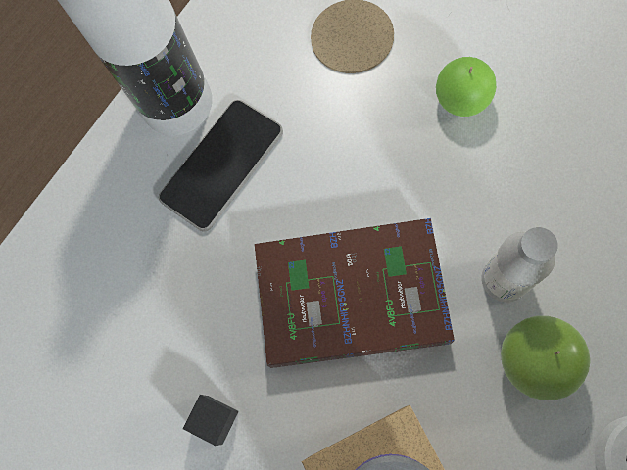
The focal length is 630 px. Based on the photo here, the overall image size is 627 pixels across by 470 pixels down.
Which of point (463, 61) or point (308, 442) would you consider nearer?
point (308, 442)

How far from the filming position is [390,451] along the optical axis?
545 mm

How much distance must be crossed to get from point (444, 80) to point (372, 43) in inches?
4.66

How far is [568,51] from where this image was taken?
741 millimetres

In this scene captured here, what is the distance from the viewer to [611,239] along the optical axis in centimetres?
67.5

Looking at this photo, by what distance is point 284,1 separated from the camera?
0.791 meters

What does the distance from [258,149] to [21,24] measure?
160.1 centimetres

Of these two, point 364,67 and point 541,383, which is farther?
point 364,67

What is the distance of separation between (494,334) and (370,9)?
0.412m

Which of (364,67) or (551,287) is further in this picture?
(364,67)

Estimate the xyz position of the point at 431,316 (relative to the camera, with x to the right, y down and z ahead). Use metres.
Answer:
(0.118, 0.082, 0.637)

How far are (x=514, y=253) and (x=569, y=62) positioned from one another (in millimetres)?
302

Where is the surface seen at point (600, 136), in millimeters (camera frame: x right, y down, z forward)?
(317, -109, 708)

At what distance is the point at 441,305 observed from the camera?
2.100 feet

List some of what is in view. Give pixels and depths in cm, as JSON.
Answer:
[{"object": "bottle", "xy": [519, 263], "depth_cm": 56.0}, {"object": "coaster", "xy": [352, 36], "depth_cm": 76.5}, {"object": "book", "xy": [352, 294], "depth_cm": 65.0}, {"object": "cube", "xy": [211, 420], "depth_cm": 61.8}]

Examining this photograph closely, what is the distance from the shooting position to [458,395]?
0.642 m

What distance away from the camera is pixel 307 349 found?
638 millimetres

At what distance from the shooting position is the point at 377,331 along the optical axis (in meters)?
0.637
